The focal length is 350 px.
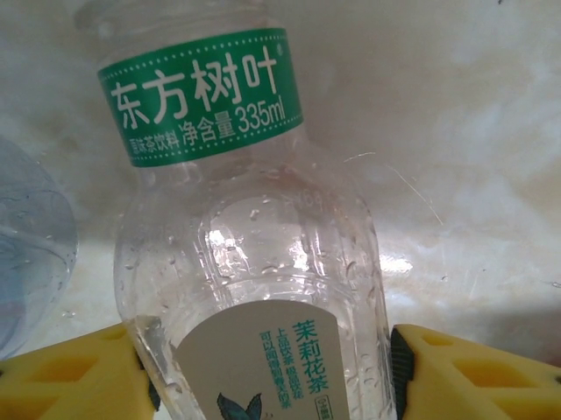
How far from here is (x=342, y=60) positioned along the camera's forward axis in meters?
0.102

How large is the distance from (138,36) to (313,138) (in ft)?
0.191

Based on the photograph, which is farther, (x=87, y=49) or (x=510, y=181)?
(x=510, y=181)

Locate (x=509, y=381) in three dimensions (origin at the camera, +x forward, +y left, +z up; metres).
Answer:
(0.065, -0.045, -0.032)

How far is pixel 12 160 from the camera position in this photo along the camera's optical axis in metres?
0.104

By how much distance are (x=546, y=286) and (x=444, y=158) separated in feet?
0.253

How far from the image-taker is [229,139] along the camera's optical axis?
0.065 meters

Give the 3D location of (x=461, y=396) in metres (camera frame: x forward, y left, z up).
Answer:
(0.057, -0.031, -0.031)

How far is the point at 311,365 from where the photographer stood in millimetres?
71

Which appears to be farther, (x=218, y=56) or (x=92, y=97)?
(x=92, y=97)

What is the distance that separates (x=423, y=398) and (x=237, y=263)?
4.7 cm

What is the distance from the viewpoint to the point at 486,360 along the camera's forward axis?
7.0 centimetres

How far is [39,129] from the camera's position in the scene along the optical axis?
102 millimetres

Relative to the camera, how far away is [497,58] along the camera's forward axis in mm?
106

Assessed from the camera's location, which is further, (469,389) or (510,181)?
(510,181)

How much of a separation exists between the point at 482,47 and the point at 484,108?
1.8cm

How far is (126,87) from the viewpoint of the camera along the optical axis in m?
0.063
